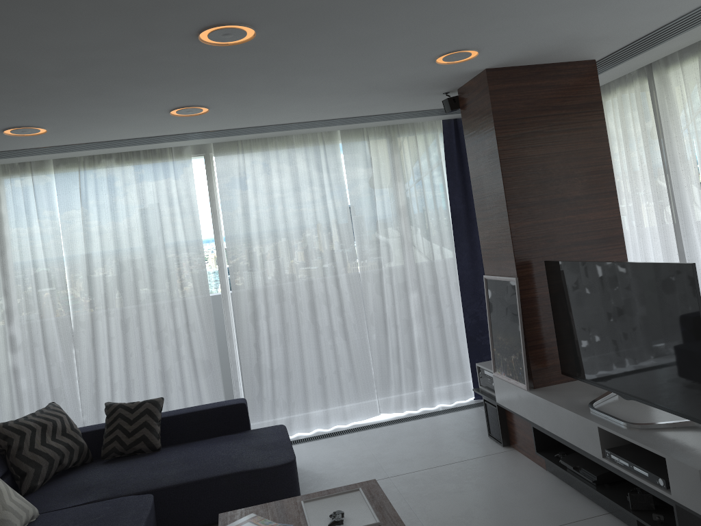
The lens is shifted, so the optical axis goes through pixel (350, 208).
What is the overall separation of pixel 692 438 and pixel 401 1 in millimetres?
2306

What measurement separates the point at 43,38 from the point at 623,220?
14.7ft

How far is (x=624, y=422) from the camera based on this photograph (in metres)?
2.95

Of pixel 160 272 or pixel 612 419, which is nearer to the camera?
pixel 612 419

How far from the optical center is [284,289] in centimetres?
519

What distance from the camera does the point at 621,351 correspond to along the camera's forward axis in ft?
10.2

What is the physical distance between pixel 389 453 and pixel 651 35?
330cm

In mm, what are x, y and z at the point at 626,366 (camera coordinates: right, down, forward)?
(1407, 803, 3079)

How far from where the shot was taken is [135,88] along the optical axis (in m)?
3.27

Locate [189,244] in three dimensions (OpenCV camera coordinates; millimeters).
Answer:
(-1363, 297, 5114)

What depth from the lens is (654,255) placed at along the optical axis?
4.74 metres

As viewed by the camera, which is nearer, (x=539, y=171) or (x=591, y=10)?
(x=591, y=10)

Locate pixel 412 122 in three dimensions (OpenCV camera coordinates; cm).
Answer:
(57, -79, 552)

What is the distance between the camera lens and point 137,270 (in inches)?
198

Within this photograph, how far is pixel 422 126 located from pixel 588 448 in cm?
319

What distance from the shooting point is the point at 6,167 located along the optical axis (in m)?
4.91

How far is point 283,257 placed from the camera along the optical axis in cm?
524

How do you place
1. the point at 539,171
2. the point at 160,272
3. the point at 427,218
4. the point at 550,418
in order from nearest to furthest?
the point at 550,418
the point at 539,171
the point at 160,272
the point at 427,218

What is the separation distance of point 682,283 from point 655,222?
233 cm

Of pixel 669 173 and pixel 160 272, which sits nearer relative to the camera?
pixel 669 173

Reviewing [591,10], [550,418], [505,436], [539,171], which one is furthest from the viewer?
[505,436]

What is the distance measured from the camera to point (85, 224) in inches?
194

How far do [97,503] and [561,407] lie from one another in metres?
2.67
